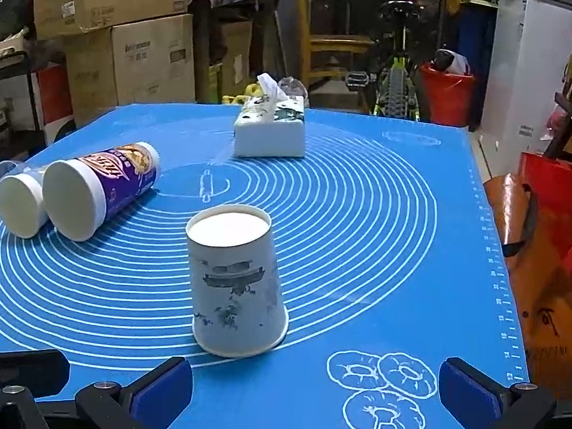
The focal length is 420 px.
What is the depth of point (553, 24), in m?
1.121
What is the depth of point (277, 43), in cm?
207.7
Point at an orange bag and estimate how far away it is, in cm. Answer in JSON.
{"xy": [560, 341], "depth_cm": 63.4}
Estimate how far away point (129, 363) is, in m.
0.254
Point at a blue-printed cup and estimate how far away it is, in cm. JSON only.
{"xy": [86, 191], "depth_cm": 33.4}
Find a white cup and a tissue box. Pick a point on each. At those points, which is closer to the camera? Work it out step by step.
White cup: at (239, 316), depth ≈ 25.0 cm
Tissue box: at (265, 129), depth ≈ 51.3 cm
Comparison: 25.0 < 51.3
Closer to the camera: white cup
